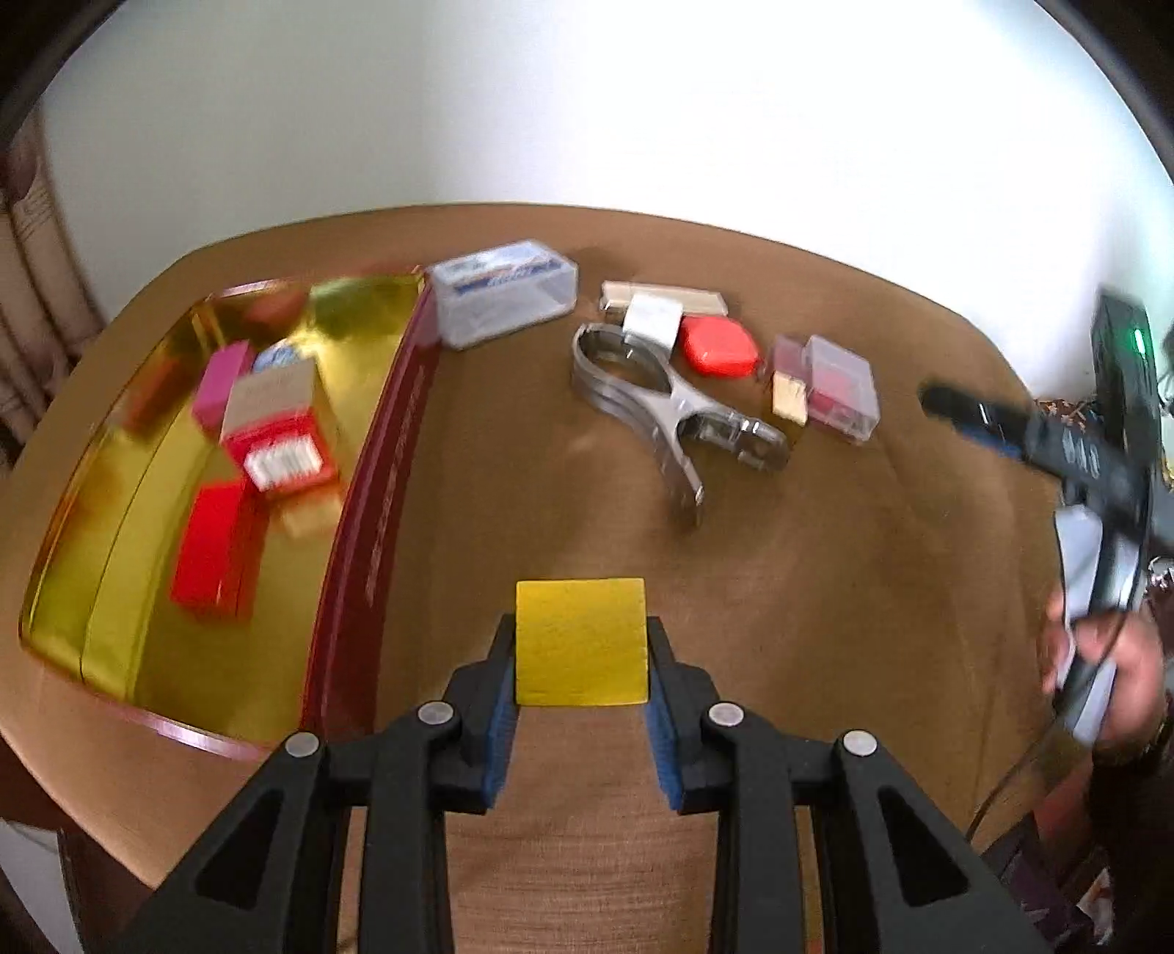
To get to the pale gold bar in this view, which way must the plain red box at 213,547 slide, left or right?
Right.
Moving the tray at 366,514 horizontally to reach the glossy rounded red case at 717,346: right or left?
Right.
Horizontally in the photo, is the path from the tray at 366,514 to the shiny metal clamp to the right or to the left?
Right.
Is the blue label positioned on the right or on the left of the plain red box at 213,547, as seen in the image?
Right.
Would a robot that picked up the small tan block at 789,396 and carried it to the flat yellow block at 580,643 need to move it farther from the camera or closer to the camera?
Closer.
